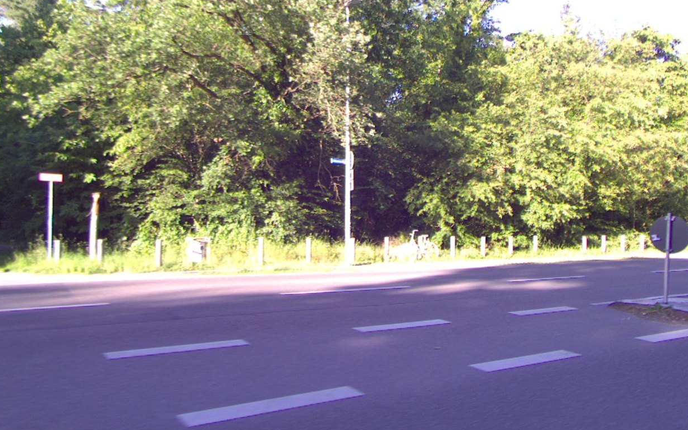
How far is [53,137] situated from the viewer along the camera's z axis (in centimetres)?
1990

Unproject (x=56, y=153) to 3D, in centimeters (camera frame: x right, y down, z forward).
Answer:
(-1039, -213, 1938)

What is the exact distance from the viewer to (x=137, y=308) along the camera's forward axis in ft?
25.1

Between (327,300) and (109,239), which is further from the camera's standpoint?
(109,239)

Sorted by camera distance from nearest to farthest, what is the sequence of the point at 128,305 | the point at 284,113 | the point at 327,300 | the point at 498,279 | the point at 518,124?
the point at 128,305, the point at 327,300, the point at 498,279, the point at 284,113, the point at 518,124

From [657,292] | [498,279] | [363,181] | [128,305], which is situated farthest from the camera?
[363,181]

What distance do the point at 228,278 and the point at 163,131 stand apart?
10.6 metres

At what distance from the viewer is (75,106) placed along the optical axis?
20.2 meters

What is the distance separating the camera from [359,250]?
66.7 ft

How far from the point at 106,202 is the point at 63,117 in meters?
3.56

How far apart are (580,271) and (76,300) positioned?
11810 millimetres

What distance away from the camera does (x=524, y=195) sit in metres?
24.8

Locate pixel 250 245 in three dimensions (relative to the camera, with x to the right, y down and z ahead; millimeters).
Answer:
(-3266, 983, 18873)

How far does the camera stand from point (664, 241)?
933cm

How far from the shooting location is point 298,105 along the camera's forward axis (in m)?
22.5

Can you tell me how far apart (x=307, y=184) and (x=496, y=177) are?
8017 millimetres

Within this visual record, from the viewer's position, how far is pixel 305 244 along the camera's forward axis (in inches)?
729

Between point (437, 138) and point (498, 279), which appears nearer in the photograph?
point (498, 279)

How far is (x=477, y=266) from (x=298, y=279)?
5713 millimetres

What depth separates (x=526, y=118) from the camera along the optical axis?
84.3ft

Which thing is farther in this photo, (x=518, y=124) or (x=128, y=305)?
(x=518, y=124)

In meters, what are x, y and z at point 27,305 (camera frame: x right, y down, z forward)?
(-4.52, 1.24, 7.65)

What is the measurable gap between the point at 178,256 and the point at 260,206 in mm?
5725
